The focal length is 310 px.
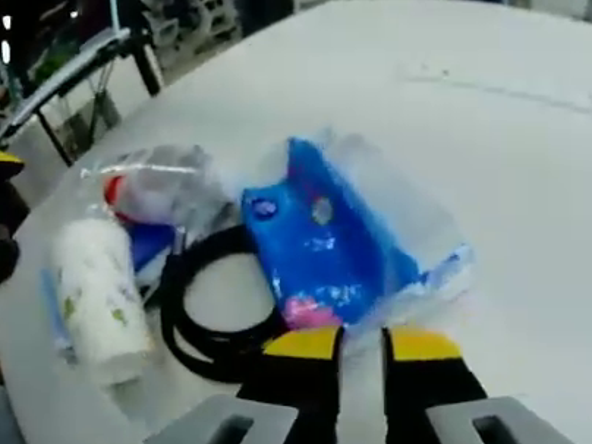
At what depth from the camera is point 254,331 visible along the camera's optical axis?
0.537ft

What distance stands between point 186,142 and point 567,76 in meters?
0.507

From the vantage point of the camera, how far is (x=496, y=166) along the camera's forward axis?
201 millimetres

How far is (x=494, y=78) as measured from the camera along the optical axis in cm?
28.8

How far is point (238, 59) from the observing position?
54.5 cm

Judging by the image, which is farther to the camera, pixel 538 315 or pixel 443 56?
pixel 443 56

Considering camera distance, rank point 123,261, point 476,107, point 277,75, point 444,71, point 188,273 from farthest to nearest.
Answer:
point 277,75, point 444,71, point 476,107, point 188,273, point 123,261

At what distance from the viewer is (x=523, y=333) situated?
123 mm

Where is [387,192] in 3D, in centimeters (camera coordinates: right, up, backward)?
(6.4, 2.0, -21.0)

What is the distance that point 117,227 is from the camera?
183mm

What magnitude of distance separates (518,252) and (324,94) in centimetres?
27.5

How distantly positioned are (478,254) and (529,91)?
246mm

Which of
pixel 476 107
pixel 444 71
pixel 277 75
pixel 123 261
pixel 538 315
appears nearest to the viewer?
pixel 538 315

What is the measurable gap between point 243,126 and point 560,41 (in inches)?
22.75

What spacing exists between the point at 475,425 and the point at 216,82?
0.538 meters

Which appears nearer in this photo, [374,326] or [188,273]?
[374,326]

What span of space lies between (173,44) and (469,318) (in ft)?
15.849

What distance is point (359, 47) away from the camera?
0.437 metres

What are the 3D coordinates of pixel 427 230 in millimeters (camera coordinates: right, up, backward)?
(81, -7, -181)

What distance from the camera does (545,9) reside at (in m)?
1.519

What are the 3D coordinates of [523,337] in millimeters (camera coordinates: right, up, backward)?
(113, -65, -121)

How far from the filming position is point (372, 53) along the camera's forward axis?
0.405 m

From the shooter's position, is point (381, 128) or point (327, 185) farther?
point (381, 128)
